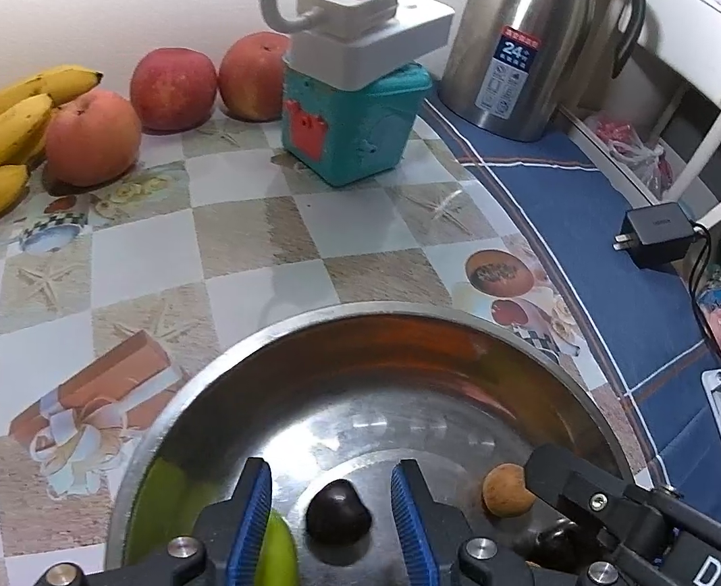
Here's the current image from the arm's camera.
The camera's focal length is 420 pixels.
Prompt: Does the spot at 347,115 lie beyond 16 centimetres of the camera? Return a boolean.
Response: true

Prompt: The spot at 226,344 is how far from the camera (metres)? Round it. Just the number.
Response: 0.20

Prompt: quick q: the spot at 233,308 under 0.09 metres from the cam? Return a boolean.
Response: false

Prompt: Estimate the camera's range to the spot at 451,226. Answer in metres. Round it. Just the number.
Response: 0.29

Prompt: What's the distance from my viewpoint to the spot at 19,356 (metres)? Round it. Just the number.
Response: 0.17

